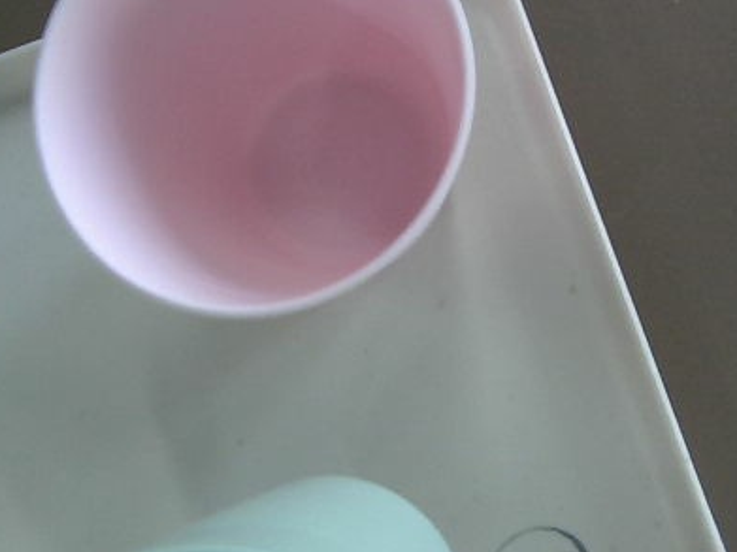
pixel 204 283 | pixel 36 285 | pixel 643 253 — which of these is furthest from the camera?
pixel 36 285

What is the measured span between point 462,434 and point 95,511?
0.323 ft

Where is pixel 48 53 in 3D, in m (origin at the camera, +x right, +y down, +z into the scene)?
(-0.056, -0.039, 0.153)

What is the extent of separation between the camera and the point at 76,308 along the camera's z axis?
0.239m

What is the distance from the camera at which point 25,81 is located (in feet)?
0.792

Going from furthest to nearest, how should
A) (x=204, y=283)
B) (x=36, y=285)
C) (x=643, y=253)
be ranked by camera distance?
1. (x=36, y=285)
2. (x=643, y=253)
3. (x=204, y=283)

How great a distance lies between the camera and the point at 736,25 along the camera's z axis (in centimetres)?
21.4

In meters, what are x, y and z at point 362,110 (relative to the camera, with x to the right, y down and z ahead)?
(-0.001, -0.043, 0.225)

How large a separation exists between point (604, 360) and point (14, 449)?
15.7 cm

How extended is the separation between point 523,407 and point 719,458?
1.90 inches

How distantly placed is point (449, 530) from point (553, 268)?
0.070 metres

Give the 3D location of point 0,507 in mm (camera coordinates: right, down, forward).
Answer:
(-97, 61, 241)

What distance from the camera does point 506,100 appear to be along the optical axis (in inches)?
8.69

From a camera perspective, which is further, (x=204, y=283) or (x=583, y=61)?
(x=583, y=61)

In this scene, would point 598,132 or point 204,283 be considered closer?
point 204,283

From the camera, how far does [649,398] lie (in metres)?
0.214

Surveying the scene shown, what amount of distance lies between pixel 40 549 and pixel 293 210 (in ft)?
0.365

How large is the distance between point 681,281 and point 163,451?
14.0 centimetres

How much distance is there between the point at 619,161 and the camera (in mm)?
218

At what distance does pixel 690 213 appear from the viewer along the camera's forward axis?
0.704ft

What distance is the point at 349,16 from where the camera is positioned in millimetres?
203

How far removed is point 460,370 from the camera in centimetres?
22.2
